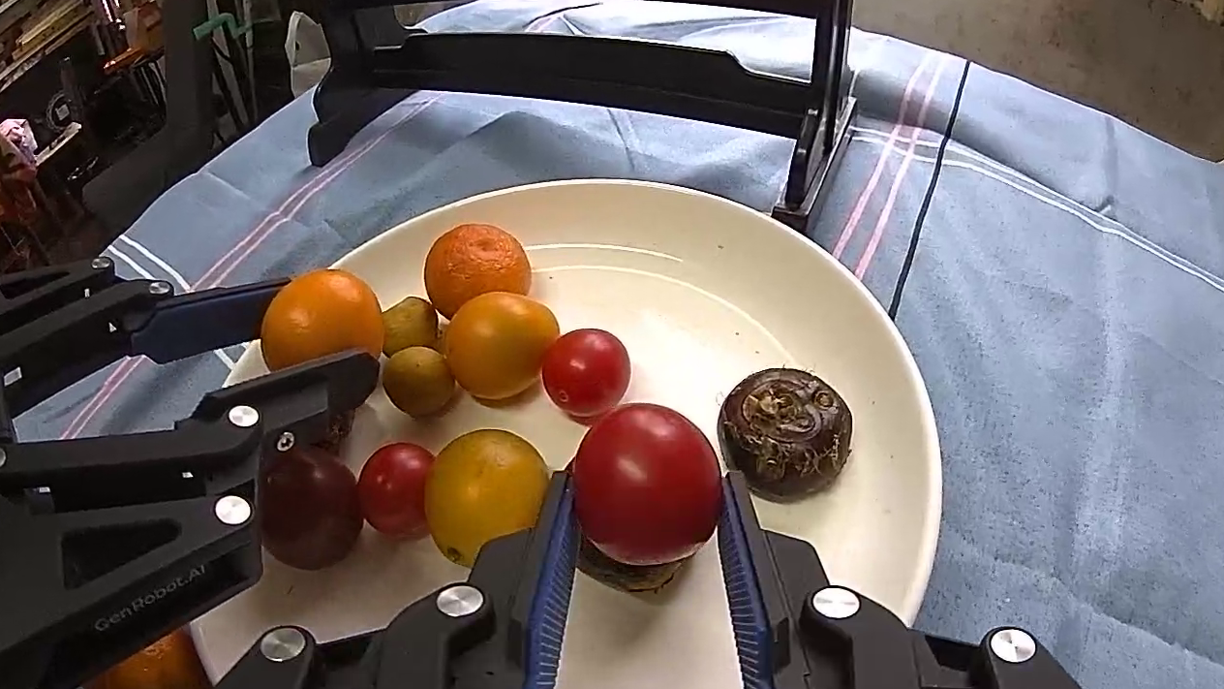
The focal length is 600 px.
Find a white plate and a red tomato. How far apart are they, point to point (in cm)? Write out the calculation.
White plate: pixel (744, 242), depth ≈ 23.3 cm
Red tomato: pixel (647, 485), depth ≈ 10.9 cm
Difference across the image ≈ 7.6 cm
Depth difference = 23.3 - 10.9 = 12.4 cm
Straight-line distance = √(difference across the image² + depth difference²) = √(7.6² + 12.4²) = 14.5 cm
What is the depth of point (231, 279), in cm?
28.7
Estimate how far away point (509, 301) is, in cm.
20.3
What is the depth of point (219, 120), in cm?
156.5
